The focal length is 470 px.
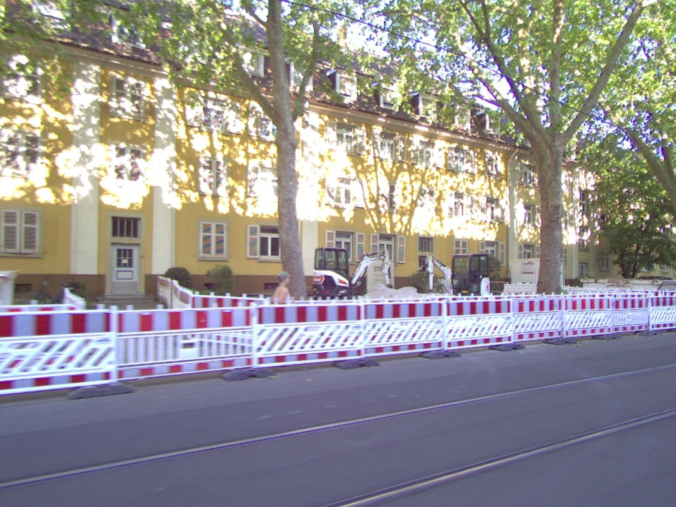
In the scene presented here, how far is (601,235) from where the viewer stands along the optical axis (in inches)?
1632

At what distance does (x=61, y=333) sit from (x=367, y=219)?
2208 centimetres

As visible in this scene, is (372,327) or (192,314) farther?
(372,327)

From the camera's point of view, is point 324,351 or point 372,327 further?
point 372,327

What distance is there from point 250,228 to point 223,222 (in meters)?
1.36

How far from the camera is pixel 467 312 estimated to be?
32.6 ft

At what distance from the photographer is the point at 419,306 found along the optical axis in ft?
30.4

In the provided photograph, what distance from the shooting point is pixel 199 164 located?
2169cm

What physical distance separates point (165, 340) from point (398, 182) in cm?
2335

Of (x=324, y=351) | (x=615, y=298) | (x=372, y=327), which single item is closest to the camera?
(x=324, y=351)

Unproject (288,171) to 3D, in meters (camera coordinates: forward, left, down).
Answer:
(11.60, 1.23, -1.94)

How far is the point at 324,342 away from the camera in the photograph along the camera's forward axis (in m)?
9.59

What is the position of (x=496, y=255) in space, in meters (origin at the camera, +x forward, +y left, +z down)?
(33.09, -10.96, 0.15)

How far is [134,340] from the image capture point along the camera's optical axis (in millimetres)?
6311

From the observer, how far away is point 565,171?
127 feet

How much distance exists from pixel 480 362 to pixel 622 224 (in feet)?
118

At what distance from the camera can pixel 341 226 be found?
26036mm

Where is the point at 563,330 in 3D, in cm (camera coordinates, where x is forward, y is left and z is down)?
(1184, -557, 184)

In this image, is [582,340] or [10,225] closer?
[582,340]

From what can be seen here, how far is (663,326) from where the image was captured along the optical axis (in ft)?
48.6

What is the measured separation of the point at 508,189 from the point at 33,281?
29437 millimetres

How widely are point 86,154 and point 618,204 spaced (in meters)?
36.9

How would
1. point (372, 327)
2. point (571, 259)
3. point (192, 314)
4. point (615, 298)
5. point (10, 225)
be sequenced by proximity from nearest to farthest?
point (192, 314) → point (372, 327) → point (615, 298) → point (10, 225) → point (571, 259)
